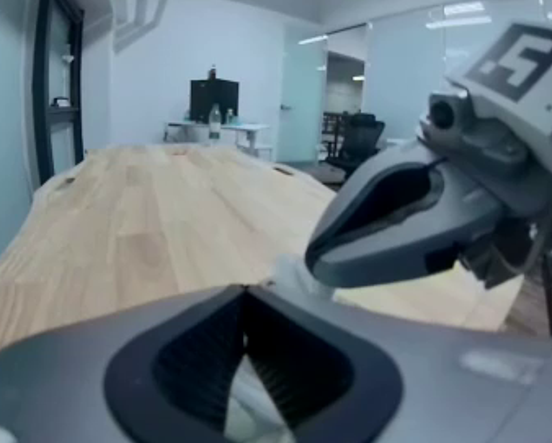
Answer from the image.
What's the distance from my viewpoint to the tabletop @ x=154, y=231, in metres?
0.386 m
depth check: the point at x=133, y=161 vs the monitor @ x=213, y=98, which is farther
The monitor @ x=213, y=98
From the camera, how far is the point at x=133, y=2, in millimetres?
1637 mm
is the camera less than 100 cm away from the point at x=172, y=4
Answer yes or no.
No
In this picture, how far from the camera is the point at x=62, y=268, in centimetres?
25.5 cm
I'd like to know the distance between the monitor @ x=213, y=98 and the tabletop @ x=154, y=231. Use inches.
90.3 in
